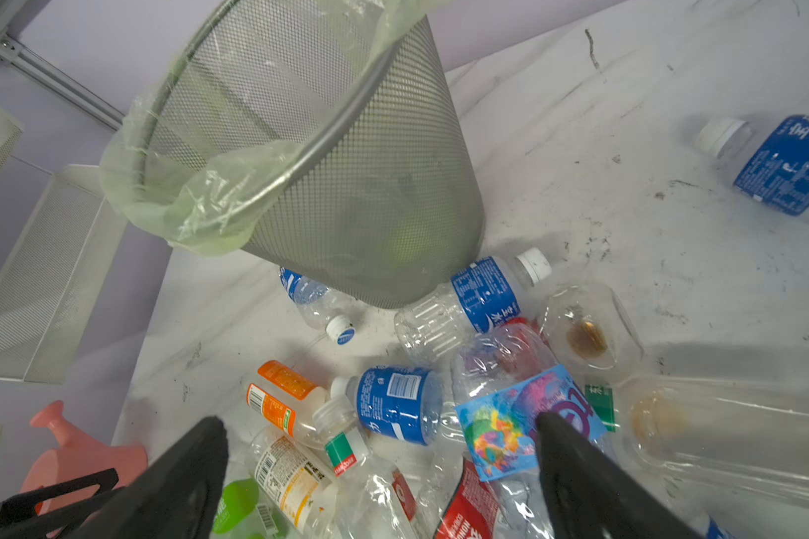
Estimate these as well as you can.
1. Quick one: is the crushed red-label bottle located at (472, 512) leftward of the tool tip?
Nope
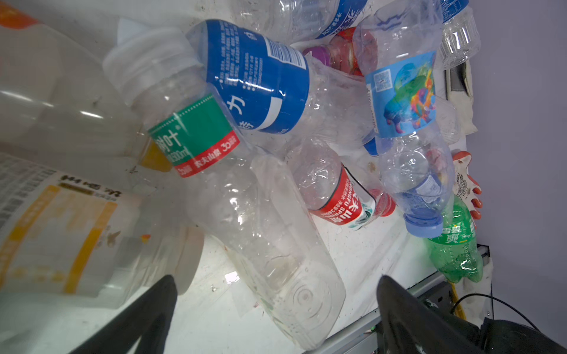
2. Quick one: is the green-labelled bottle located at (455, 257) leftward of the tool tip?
Nope
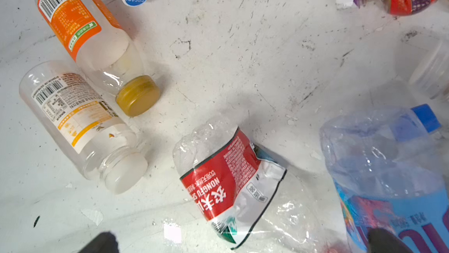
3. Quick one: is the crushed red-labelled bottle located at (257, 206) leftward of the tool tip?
Nope
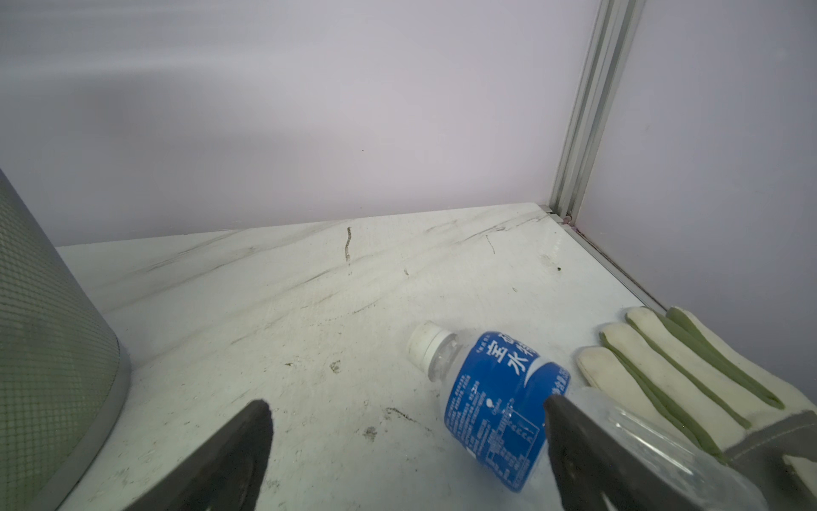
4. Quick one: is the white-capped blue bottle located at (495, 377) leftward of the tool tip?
Nope
